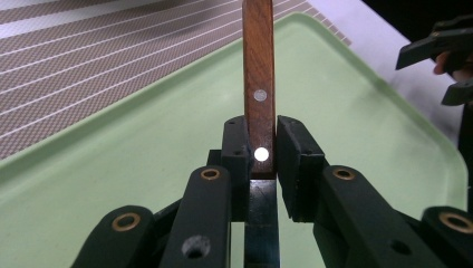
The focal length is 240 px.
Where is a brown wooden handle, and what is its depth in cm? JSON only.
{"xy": [258, 40], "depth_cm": 10.7}
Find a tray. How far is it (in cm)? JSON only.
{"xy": [121, 160], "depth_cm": 14.3}
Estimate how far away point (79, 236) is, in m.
0.12
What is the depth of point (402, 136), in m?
0.27
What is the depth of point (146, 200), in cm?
13.8
